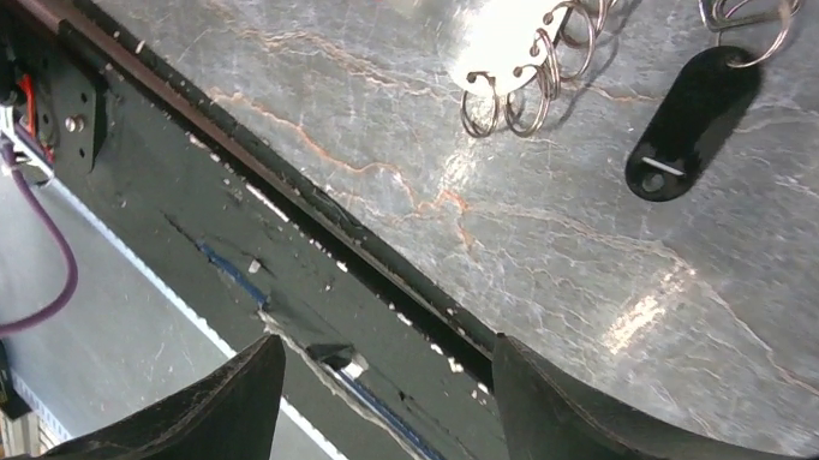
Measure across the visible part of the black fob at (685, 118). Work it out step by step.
Physical span ~ 2.2 cm
Endpoints: (661, 103), (723, 142)
Apparent span = sqrt((723 - 661)**2 + (142 - 103)**2) = 73 px
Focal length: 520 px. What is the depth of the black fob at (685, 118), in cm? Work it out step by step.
Depth = focal length * physical span / apparent span = 520 * 2.2 / 73 = 15.7 cm
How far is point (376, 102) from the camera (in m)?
0.22
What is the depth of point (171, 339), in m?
0.38
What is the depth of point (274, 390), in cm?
13.8
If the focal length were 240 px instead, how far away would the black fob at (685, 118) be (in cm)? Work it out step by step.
Depth = focal length * physical span / apparent span = 240 * 2.2 / 73 = 7.2 cm
